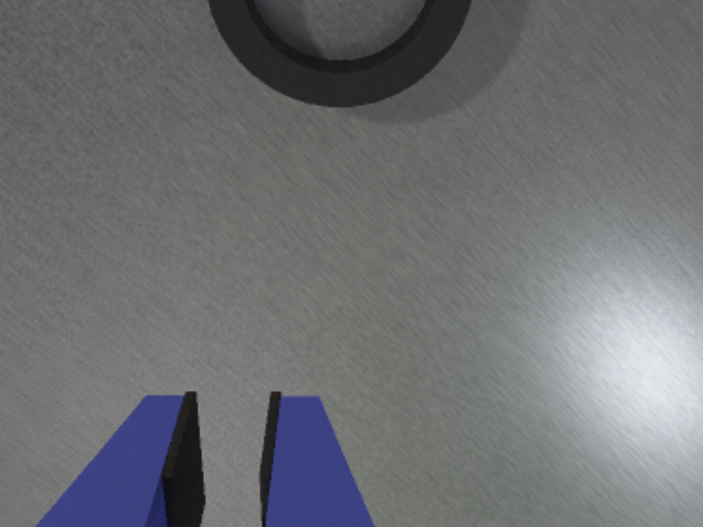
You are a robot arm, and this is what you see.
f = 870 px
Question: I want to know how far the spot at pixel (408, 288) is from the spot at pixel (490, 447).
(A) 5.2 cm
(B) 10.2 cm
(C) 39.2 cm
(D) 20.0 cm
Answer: (B)

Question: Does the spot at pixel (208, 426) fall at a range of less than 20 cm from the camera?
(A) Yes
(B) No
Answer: (B)

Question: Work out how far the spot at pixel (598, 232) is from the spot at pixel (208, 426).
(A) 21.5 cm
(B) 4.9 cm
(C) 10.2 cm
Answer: (A)

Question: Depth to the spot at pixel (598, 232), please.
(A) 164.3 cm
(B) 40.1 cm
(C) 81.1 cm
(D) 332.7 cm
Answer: (B)

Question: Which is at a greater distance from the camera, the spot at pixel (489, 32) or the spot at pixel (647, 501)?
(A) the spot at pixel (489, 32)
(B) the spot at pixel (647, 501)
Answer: (B)

